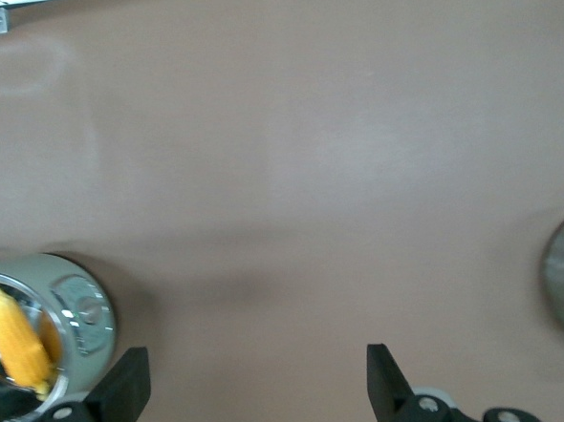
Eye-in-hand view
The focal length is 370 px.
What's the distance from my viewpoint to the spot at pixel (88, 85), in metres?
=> 0.601 meters
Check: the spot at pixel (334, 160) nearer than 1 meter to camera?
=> yes
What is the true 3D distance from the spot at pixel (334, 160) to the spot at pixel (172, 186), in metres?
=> 0.262 meters
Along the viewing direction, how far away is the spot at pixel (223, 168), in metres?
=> 0.592 meters
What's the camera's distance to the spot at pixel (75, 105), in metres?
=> 0.606 meters
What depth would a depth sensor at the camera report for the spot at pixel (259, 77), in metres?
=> 0.576 meters
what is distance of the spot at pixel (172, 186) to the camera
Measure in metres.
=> 0.601 meters
